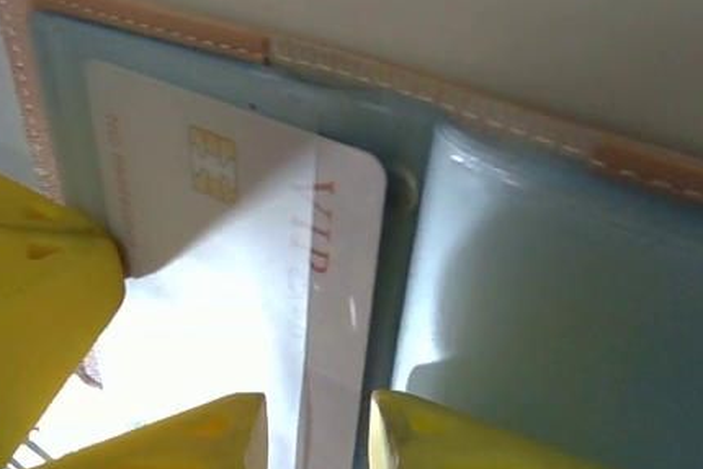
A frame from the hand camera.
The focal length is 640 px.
Direction to move the gripper sideways, away from the pale credit card: right.
In this picture, the card holder at [620, 299] is positioned, with respect to the pale credit card, to the right.
